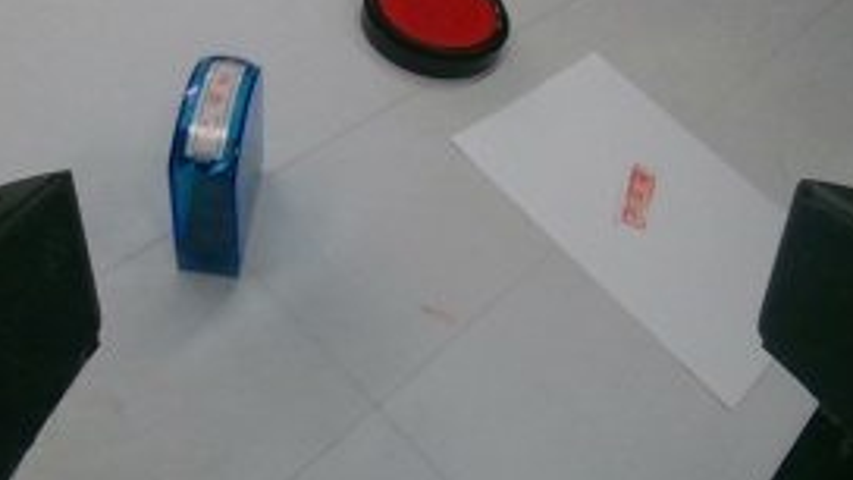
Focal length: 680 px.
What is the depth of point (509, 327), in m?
0.242
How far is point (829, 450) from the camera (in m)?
0.242
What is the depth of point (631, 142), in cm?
30.5
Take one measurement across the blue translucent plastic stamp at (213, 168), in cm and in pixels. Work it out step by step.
Real size: about 6.9 cm
Opposite edges: (199, 271), (230, 57)
Size in pixels = sqrt((230 - 199)^2 + (271 - 57)^2) = 216 px
